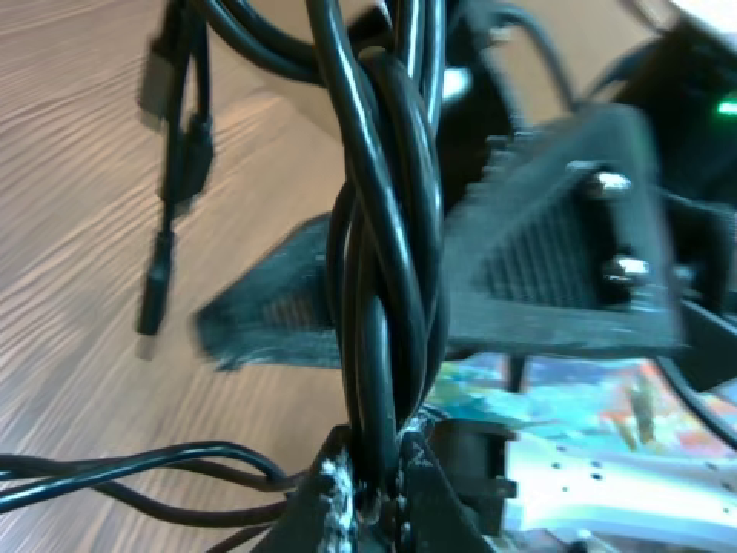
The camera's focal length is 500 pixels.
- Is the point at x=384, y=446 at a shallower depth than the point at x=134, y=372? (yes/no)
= yes
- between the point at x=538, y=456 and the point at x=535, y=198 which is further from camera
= point at x=538, y=456
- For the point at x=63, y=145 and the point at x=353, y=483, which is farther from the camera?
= point at x=63, y=145
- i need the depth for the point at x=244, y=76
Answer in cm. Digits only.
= 79.2
